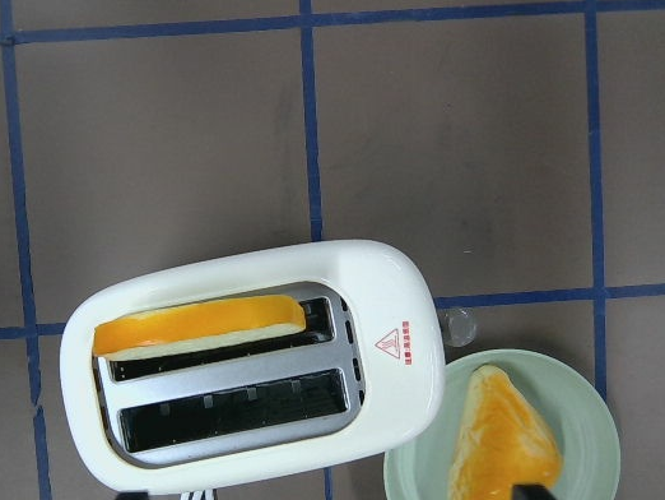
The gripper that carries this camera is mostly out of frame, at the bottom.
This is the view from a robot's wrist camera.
Input: How far should I advance the hand so its fingertips are level with the small silver knob @ <459, 322>? Measure in centimeters.
Output: 20.5 centimeters
Input: You're trying to reach the small silver knob @ <459, 322>. Move left or right?
Output: right
